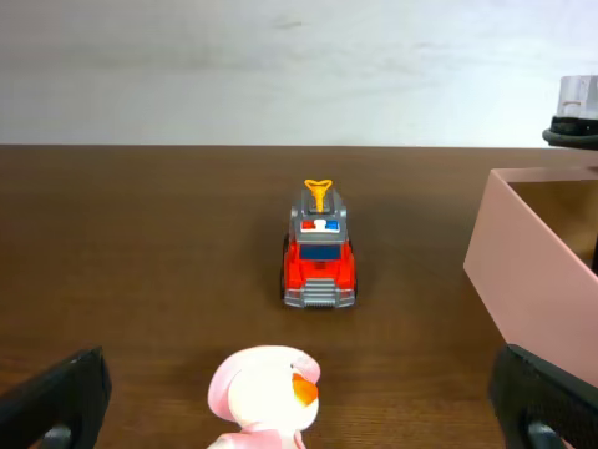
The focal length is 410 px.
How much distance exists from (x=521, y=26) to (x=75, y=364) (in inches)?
24.76

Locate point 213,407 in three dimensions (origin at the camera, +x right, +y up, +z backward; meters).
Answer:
(-0.052, -0.112, -0.247)

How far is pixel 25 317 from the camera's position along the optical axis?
0.338 metres

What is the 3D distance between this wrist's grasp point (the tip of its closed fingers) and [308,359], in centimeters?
17.5

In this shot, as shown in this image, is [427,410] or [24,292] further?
[24,292]

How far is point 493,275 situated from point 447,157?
297 millimetres

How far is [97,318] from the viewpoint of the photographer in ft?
1.107

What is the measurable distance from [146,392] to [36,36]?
53.8 cm

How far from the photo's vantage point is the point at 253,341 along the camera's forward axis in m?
0.315

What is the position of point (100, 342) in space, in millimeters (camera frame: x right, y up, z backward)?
(-155, -92, -316)

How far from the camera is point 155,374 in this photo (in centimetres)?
29.2

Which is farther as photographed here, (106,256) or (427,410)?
(106,256)

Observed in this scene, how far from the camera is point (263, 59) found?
564 mm

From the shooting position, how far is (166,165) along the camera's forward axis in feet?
1.892

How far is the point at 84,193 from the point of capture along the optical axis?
511mm

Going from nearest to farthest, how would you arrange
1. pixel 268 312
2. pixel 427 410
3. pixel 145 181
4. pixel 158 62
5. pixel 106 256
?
pixel 427 410
pixel 268 312
pixel 106 256
pixel 145 181
pixel 158 62

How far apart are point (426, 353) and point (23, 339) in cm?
31.6

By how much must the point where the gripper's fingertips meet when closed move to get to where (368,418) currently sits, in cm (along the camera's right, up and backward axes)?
(4.5, -9.2, -16.7)

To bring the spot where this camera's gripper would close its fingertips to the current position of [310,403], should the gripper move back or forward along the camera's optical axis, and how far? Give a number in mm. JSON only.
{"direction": "forward", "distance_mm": 139}

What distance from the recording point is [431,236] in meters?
0.427

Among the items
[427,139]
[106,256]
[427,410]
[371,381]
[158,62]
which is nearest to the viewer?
[427,410]

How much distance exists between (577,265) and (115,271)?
0.372m

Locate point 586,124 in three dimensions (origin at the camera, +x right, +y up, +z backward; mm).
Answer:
(203, 71, -281)

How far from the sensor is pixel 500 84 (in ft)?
1.860

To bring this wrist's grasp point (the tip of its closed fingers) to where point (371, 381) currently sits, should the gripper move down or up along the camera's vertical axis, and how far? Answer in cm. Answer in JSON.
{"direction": "down", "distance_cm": 7.7}

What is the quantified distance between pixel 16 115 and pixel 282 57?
42.3 centimetres

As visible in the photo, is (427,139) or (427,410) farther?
(427,139)
